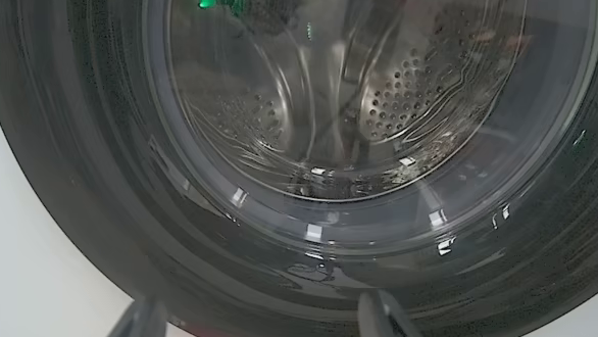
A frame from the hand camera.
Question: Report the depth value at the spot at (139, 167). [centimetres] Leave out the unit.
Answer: 34.5

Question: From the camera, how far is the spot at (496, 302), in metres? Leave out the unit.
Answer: 0.368

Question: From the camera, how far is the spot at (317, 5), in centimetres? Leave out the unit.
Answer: 34.8

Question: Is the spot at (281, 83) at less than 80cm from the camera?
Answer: Yes

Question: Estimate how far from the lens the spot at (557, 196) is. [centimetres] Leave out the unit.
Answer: 35.0

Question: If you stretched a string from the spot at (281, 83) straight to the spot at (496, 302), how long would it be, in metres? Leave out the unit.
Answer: 0.221

